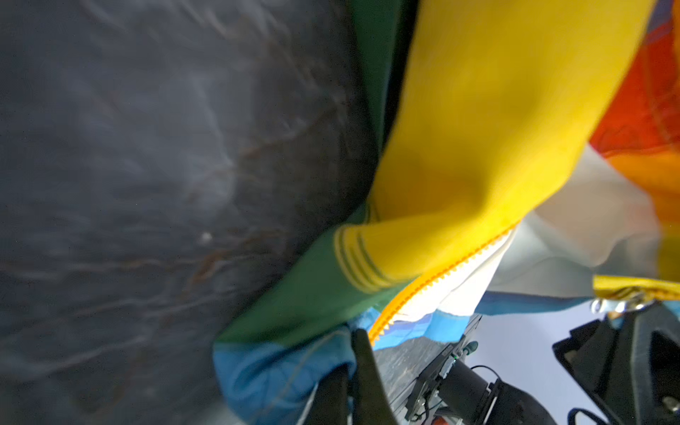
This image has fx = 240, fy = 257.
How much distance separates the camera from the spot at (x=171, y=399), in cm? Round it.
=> 6 cm
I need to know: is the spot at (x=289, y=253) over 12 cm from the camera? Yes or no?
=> no
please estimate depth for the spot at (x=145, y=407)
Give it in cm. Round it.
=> 6 cm
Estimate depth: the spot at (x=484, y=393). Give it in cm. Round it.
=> 34 cm
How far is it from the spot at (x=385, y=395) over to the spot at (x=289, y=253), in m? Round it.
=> 0.05 m
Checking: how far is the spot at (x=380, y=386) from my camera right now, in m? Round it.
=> 0.07 m
